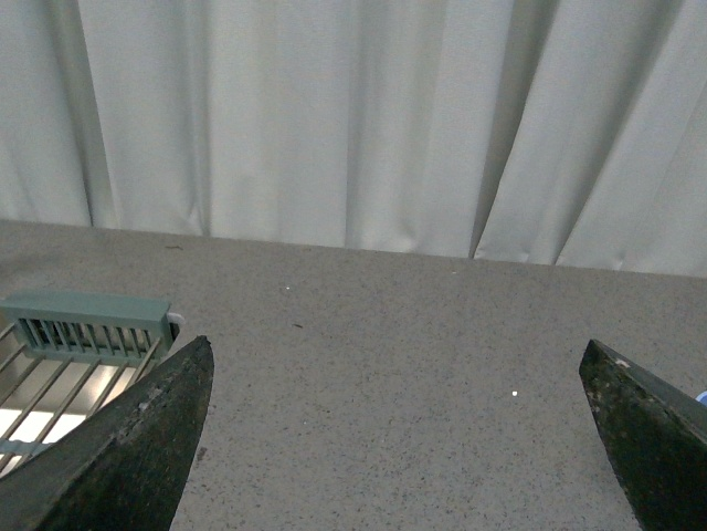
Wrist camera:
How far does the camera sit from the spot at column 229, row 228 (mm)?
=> approximately 657 millimeters
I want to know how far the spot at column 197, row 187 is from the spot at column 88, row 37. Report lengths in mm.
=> approximately 213 millimeters
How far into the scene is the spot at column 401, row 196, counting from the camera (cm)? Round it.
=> approximately 61 centimeters
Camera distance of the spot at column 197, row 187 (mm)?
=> approximately 634 millimeters
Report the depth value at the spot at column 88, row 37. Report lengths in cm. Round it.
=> approximately 50 centimeters
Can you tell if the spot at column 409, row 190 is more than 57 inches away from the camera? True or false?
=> false
